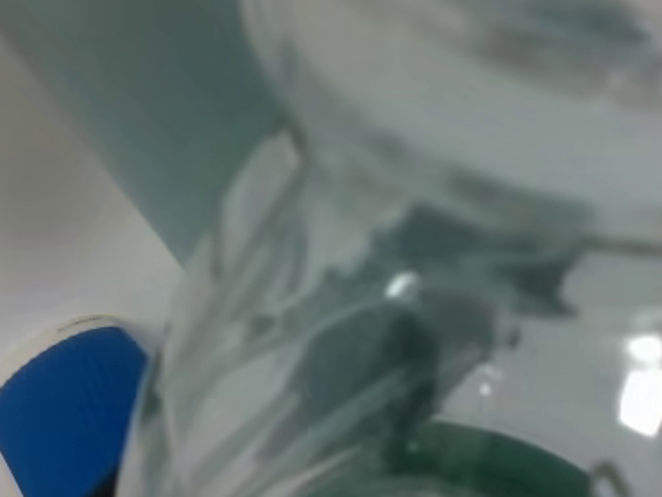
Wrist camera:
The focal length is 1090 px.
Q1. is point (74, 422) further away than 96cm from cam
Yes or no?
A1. No

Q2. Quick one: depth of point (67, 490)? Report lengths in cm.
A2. I'd say 41.0cm.

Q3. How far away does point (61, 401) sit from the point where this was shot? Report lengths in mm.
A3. That's 422mm.

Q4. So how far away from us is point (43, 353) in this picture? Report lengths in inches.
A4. 16.9in.

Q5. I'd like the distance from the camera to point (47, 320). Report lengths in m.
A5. Approximately 0.413m.

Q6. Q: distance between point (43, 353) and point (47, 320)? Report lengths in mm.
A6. I get 21mm.

